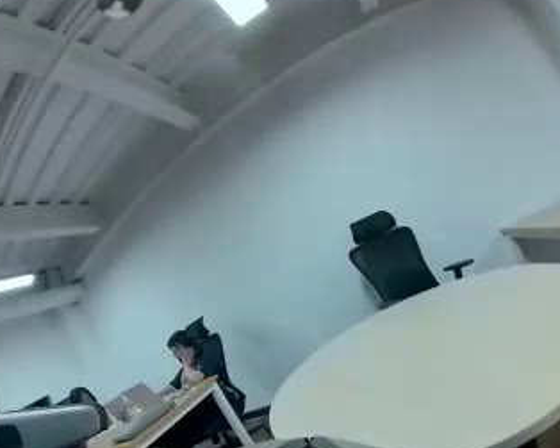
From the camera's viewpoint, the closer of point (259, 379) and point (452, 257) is point (452, 257).
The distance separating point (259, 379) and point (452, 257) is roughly six feet.
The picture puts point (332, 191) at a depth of six feet.
